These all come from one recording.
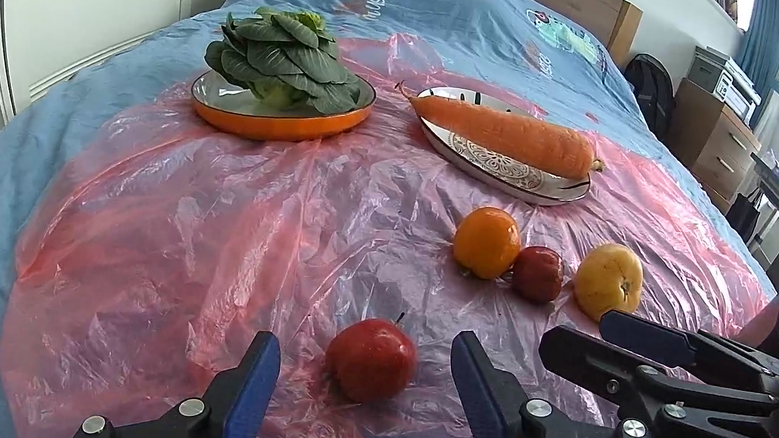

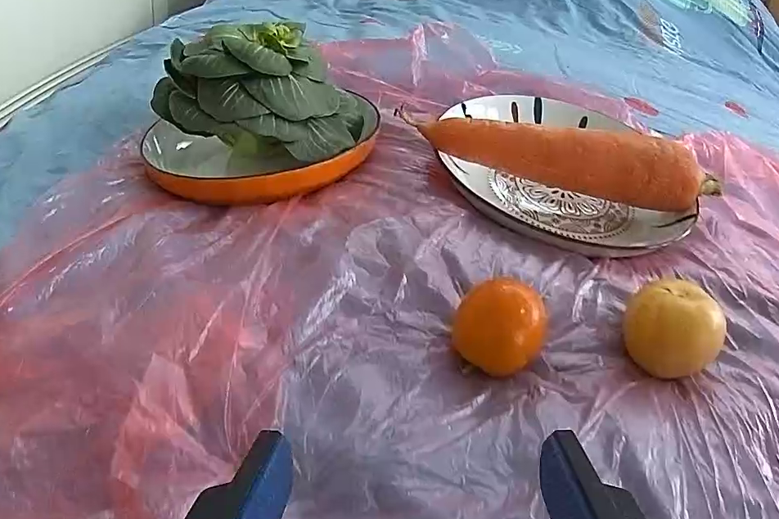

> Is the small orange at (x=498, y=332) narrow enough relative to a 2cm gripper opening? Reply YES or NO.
NO.
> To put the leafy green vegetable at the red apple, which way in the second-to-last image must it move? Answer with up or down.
Down.
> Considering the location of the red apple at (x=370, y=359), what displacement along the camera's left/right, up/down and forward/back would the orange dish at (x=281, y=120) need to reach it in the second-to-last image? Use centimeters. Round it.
6cm right, 13cm down and 12cm back.
